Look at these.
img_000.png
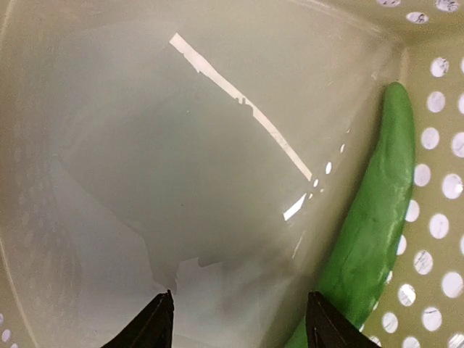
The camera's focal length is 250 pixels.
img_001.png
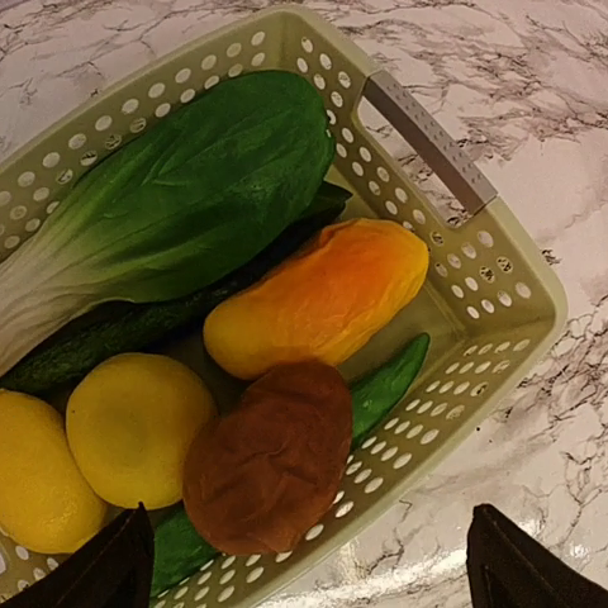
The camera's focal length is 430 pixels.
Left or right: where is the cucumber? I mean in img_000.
right
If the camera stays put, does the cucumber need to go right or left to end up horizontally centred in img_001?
right
